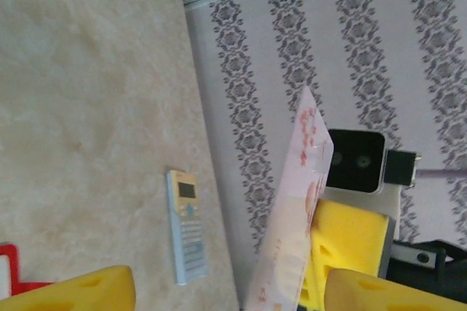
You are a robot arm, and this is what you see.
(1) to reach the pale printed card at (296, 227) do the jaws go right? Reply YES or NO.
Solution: YES
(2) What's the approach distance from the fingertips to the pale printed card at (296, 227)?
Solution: approx. 0.032 m
